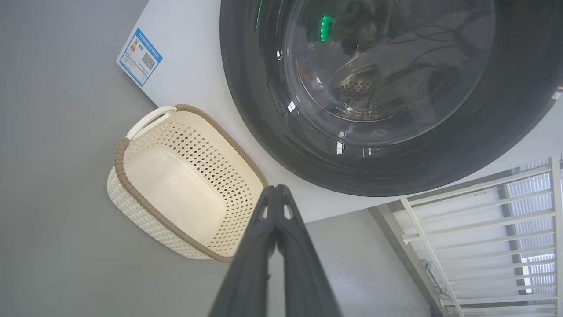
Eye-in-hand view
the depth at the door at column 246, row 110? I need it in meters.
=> 0.364 meters
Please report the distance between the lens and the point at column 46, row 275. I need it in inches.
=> 10.6 inches
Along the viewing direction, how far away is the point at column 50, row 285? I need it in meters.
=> 0.268 meters
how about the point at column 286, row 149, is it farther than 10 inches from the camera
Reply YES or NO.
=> YES
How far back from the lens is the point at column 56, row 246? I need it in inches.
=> 11.5 inches
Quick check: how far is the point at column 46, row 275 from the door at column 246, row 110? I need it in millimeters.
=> 364 millimeters
